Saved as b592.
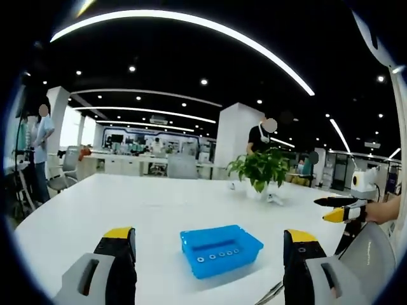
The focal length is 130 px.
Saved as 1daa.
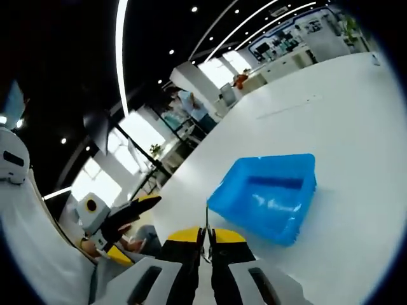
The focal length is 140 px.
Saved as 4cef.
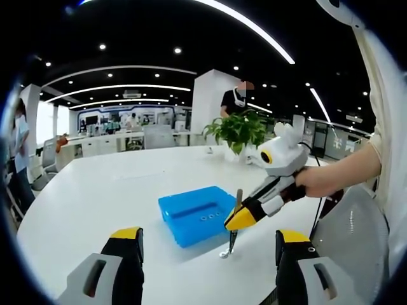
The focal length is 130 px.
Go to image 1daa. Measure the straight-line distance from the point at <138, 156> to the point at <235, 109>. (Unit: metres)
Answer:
The actual distance between the point at <138, 156> and the point at <235, 109> is close to 0.73 meters.
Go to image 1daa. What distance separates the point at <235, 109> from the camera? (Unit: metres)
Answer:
The range from the camera to the point at <235, 109> is 0.88 meters.
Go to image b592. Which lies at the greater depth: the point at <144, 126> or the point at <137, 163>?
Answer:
Looking at the point at <144, 126> and the point at <137, 163>, the one further back is the point at <144, 126>.
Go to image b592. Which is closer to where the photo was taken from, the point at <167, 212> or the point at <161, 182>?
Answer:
Between the point at <167, 212> and the point at <161, 182>, the one more in the foreground is the point at <167, 212>.
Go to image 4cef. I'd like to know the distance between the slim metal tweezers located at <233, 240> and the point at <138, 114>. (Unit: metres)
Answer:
The 3D distance between the slim metal tweezers located at <233, 240> and the point at <138, 114> comes to 5.43 meters.
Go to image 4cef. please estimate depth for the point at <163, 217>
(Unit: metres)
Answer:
The depth of the point at <163, 217> is 0.27 meters.
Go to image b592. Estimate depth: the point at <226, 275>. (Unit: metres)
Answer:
The z-distance from the camera to the point at <226, 275> is 0.21 meters.
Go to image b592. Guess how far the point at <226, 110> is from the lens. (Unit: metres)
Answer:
The point at <226, 110> has a depth from the camera of 3.65 meters.
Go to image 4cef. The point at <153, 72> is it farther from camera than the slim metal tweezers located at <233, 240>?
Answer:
Yes.
